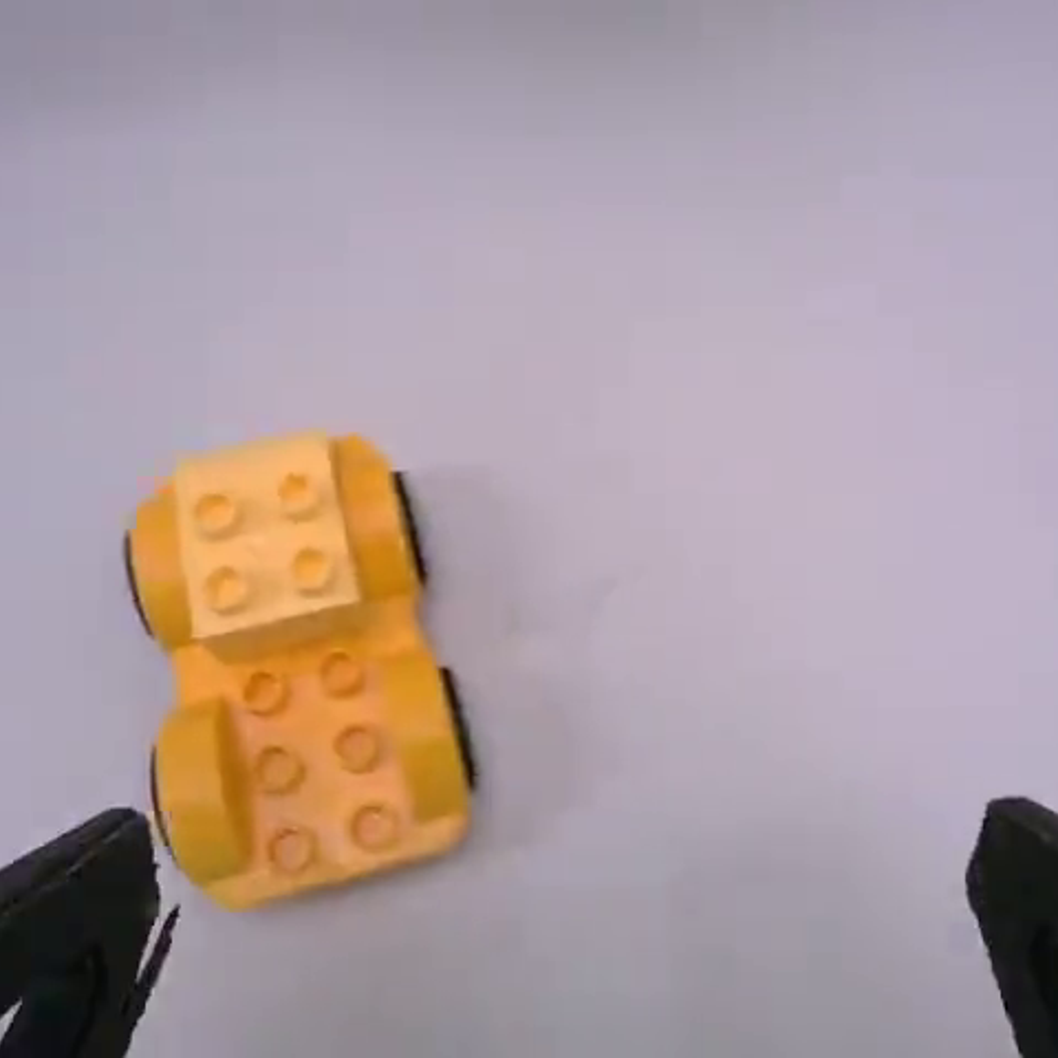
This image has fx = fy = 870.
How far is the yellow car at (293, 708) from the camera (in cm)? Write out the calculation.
True size ≈ 8.9 cm
Edges: (229, 449), (337, 884)
Size in pixels = √((337 - 229)² + (884 - 449)²) = 448 px
Depth = focal length × true size / size in pixels = 870 × 8.9 / 448 = 17.3 cm
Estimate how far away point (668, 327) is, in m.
0.245
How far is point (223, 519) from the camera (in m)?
0.171
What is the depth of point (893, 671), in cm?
21.1
